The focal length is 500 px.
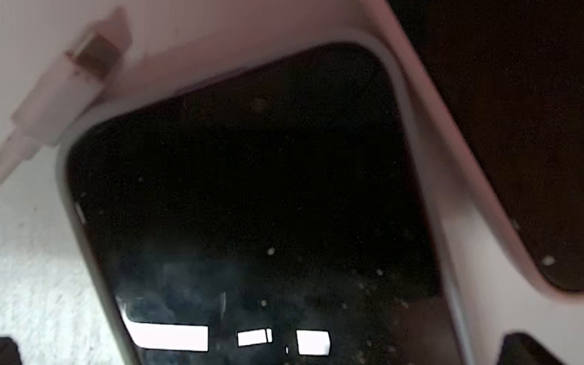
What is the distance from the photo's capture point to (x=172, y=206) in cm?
11.1

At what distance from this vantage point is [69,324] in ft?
0.411

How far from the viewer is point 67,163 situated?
0.345ft

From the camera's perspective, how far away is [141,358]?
123 millimetres

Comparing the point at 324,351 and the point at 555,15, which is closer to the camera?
the point at 555,15

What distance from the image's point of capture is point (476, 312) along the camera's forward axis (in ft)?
0.457

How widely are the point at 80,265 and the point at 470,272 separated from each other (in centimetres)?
9.7

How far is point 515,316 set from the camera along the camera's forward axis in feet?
0.463

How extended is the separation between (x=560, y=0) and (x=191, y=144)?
85 mm

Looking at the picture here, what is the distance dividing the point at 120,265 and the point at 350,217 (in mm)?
53

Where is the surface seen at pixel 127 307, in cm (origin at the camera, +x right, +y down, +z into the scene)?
(-3.8, 2.6, 11.7)

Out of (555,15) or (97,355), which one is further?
(97,355)

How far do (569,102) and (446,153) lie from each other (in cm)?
2.8

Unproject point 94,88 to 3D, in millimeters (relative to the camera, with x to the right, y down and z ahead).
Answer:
(-45, -20, 108)

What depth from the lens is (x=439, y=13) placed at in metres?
0.105

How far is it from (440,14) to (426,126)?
0.026 metres

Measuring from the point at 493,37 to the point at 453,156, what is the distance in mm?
26

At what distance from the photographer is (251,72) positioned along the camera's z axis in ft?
0.342

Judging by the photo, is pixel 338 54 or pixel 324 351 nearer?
pixel 338 54

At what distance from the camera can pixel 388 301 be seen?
0.126 meters

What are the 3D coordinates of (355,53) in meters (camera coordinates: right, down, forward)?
(0.013, -0.026, 0.106)
